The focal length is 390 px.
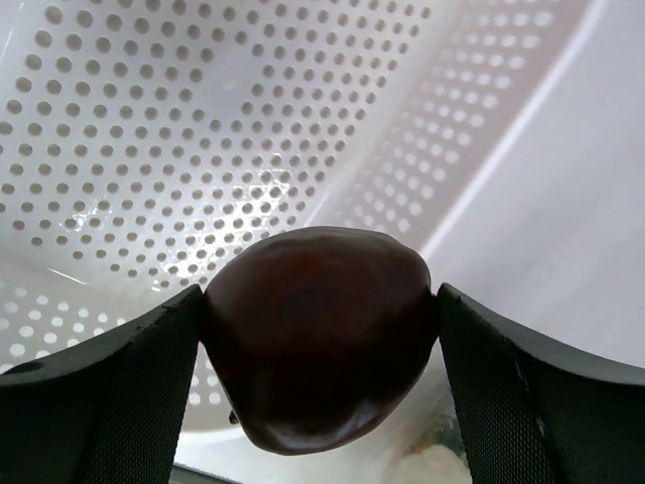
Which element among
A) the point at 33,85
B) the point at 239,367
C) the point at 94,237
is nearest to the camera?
the point at 239,367

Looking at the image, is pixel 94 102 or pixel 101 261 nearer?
pixel 94 102

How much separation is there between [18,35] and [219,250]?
0.145 meters

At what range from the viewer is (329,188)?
0.874ft

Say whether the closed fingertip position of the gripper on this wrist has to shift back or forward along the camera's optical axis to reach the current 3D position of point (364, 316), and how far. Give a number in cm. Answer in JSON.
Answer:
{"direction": "back", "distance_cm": 3.0}

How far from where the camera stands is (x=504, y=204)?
0.333 m

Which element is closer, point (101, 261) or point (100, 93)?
point (100, 93)

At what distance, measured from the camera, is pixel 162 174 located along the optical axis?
0.224 m

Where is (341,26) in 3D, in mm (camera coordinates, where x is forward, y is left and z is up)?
(223, -9, 121)

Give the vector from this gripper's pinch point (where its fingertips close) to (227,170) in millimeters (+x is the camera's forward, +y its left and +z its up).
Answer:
(87, 57, 59)

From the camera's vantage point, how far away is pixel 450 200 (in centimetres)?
21.1

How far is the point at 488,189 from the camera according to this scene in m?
0.319

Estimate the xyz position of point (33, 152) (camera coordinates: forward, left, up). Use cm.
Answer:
(19.6, 14.7, 4.3)

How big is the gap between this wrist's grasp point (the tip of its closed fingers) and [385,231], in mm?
95

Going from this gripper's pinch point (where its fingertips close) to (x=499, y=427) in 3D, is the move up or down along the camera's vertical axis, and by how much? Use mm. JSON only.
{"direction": "down", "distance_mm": 27}

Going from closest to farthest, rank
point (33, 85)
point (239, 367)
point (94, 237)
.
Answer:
point (239, 367) → point (33, 85) → point (94, 237)

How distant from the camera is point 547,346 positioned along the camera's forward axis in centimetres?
8.6

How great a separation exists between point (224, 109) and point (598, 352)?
580 mm

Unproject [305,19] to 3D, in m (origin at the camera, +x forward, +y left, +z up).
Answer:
(0.215, 0.011, 0.120)

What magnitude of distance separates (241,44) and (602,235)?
402 mm

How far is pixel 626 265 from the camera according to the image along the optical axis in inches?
17.79

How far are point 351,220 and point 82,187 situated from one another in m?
0.156

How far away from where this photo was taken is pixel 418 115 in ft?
0.788

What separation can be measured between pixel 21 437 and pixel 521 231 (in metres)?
0.376

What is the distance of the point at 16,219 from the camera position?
8.13 inches

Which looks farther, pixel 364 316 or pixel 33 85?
pixel 33 85

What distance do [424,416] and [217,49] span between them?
0.418 m
